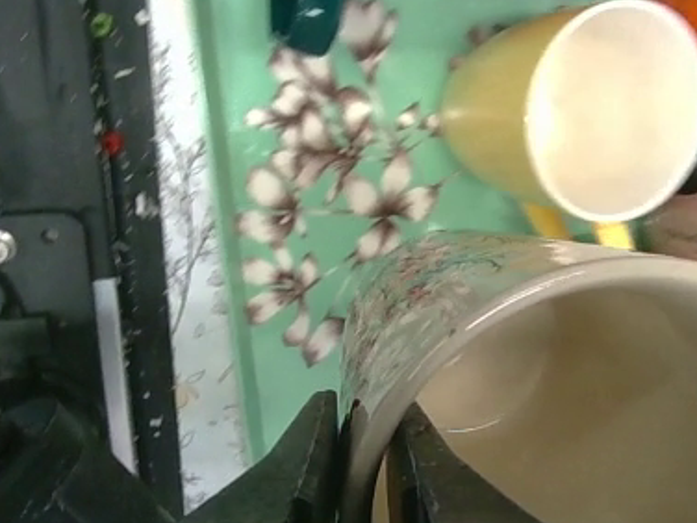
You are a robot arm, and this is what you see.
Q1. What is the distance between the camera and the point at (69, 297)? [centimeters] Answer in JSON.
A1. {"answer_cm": 32.6}

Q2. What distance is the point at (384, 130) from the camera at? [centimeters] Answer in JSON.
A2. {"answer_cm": 35.5}

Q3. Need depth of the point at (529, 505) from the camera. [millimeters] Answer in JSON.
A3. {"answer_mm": 186}

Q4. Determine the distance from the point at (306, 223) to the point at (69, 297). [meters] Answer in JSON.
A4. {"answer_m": 0.113}

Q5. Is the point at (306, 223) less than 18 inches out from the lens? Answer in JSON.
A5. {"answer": true}

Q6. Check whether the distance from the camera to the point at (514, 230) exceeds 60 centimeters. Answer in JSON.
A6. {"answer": false}

